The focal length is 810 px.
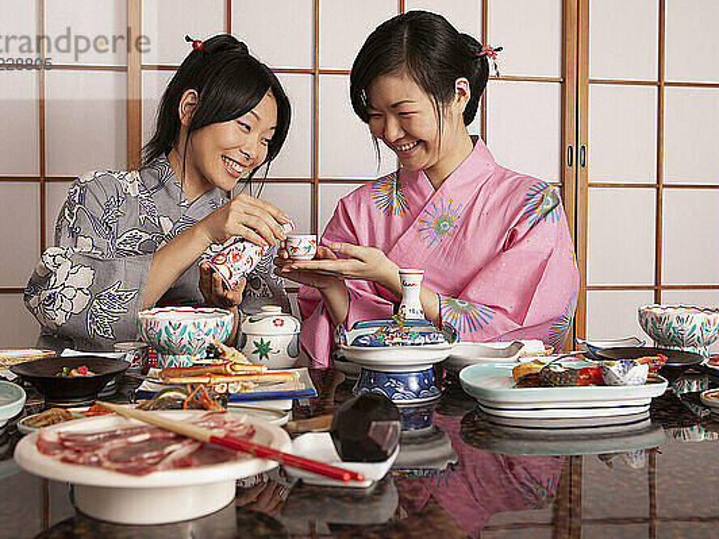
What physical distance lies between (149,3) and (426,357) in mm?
2673

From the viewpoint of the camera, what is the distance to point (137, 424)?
930mm

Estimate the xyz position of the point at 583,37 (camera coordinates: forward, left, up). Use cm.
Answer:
(375, -104, 108)

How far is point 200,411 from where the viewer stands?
3.34 ft

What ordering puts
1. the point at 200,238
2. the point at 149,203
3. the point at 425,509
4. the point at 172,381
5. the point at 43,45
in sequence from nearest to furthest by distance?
the point at 425,509, the point at 172,381, the point at 200,238, the point at 149,203, the point at 43,45

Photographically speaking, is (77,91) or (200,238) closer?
(200,238)

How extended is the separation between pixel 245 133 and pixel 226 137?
64 millimetres

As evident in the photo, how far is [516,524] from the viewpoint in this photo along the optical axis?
0.82 metres

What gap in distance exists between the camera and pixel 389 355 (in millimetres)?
1288

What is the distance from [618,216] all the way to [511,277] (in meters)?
2.01

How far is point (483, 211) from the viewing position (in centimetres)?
227

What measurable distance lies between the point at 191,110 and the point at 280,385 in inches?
56.1

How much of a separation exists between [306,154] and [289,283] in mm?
583

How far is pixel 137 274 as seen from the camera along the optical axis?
6.84 feet

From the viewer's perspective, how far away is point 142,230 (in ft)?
8.11

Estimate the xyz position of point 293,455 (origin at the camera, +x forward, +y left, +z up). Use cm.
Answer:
(85, 7, -20)

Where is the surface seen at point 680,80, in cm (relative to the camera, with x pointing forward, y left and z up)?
(392, -156, 92)

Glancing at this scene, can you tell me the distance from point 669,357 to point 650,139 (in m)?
2.61

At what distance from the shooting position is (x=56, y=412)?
115 cm

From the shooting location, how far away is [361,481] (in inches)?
35.4

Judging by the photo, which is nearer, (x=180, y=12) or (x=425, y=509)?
(x=425, y=509)

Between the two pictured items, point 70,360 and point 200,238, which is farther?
point 200,238

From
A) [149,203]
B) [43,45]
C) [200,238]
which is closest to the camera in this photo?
[200,238]
